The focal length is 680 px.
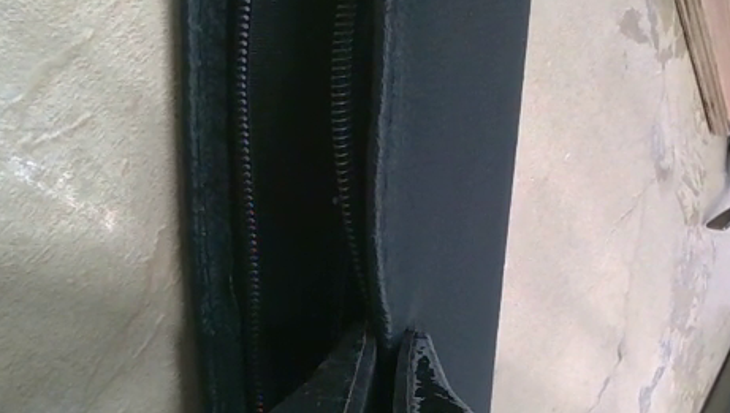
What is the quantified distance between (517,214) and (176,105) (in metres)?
0.147

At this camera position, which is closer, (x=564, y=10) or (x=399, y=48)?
(x=399, y=48)

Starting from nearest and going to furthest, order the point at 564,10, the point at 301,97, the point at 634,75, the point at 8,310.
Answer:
the point at 8,310 < the point at 301,97 < the point at 564,10 < the point at 634,75

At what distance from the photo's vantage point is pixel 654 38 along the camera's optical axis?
323 millimetres

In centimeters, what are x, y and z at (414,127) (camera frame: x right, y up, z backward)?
(1.1, 1.7, -14.3)

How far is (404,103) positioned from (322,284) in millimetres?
47

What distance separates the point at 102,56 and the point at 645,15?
26.0cm

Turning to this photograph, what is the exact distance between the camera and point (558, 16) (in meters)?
0.250

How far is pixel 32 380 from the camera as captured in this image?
13.1 cm

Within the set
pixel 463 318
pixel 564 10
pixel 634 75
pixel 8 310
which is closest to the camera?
pixel 8 310

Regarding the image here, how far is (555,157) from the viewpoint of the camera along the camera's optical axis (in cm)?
26.8

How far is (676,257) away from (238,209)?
1.146 ft

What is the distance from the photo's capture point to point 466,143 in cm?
16.6

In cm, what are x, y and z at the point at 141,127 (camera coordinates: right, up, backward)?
(-4.4, 1.5, -13.9)

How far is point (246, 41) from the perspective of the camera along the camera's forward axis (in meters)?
0.142

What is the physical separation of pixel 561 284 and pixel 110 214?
20.9cm

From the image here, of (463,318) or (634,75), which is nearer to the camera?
(463,318)

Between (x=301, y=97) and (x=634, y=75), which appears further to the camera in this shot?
(x=634, y=75)

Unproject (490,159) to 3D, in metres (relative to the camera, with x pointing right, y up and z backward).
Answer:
(0.034, 0.013, -0.181)

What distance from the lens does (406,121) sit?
13.9 centimetres

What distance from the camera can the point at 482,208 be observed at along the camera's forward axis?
0.589 feet

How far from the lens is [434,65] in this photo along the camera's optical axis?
148 millimetres
